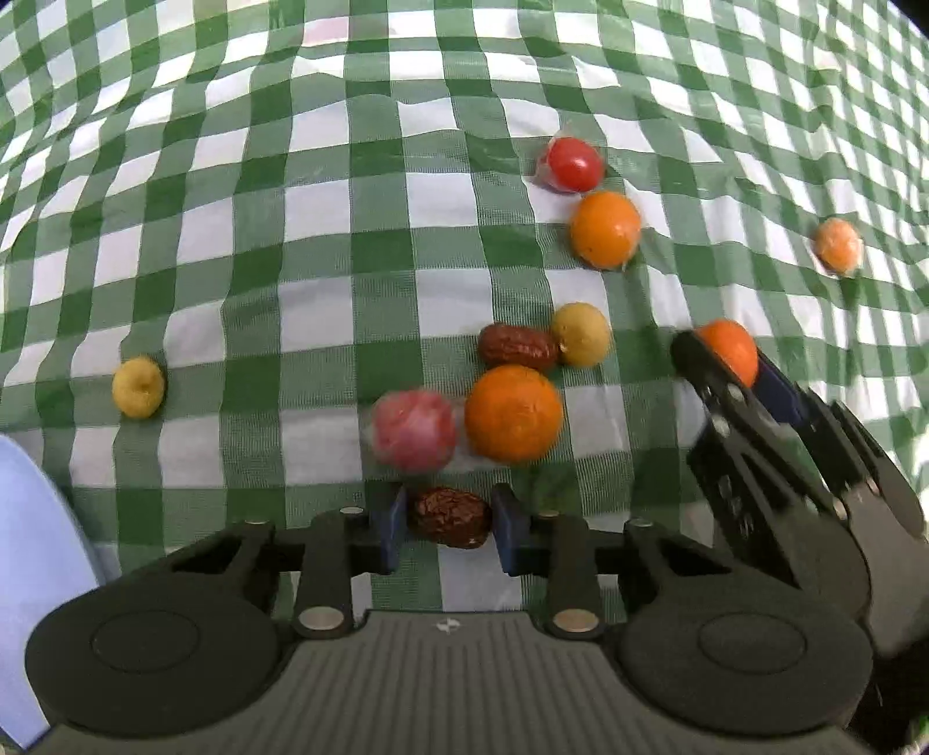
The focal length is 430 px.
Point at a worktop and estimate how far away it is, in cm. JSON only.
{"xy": [349, 204], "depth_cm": 18.8}
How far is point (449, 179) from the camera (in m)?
0.194
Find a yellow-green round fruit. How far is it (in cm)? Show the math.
Position in the image: (582, 334)
Endpoints: (570, 303), (595, 365)
Size in the image = sqrt((595 - 570)^2 + (365 - 303)^2) = 67 px
Physical size: about 2.7 cm
Distance from the camera = focal length * physical size / size in the image = 430 * 2.7 / 67 = 17.3 cm
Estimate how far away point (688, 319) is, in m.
0.190
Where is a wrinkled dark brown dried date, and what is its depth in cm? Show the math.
Position in the image: (449, 517)
Endpoints: (445, 545), (455, 488)
Size in the image = sqrt((455 - 445)^2 + (545 - 488)^2) = 58 px
Physical size: about 1.9 cm
Distance from the camera = focal length * physical size / size in the image = 430 * 1.9 / 58 = 14.1 cm
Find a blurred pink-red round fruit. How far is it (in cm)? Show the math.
Position in the image: (414, 428)
Endpoints: (370, 431), (457, 431)
Size in the image = 457 - 370 = 87 px
Physical size: about 3.2 cm
Distance from the camera = focal length * physical size / size in the image = 430 * 3.2 / 87 = 15.8 cm
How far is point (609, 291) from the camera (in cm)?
19.0
